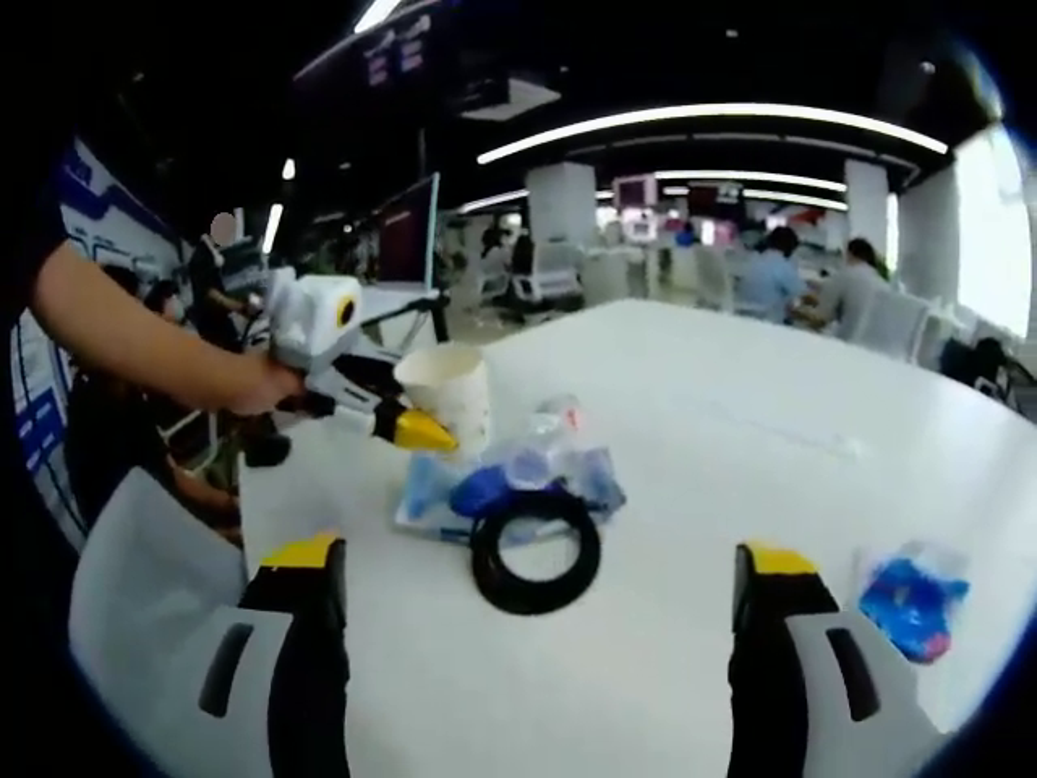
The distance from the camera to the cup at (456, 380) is 24 cm.
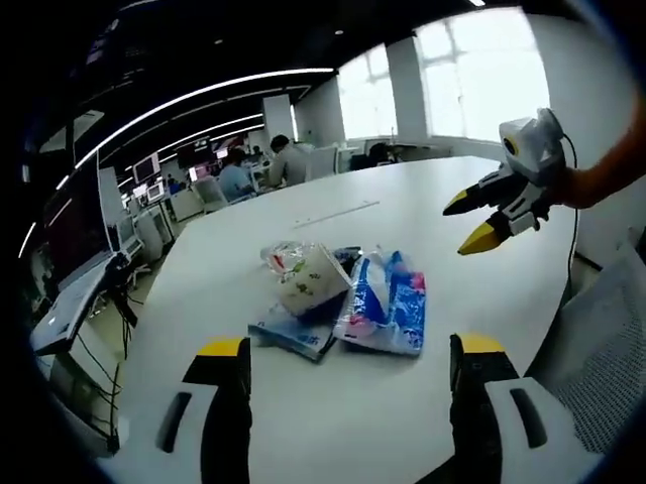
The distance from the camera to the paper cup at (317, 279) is 24 cm.
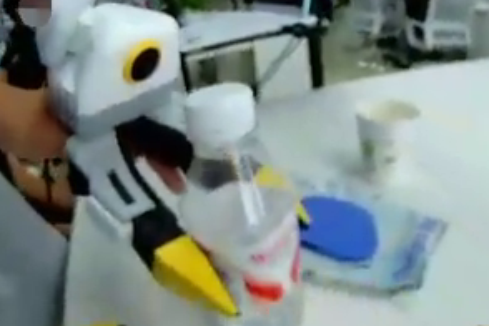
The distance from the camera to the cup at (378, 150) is 37 cm.
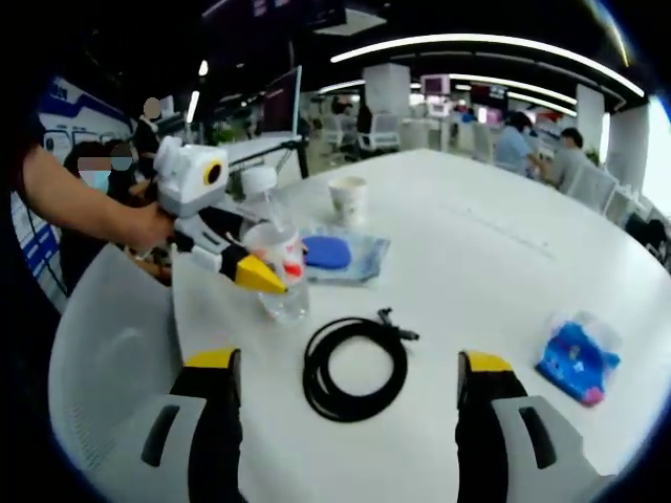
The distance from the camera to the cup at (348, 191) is 38 cm.
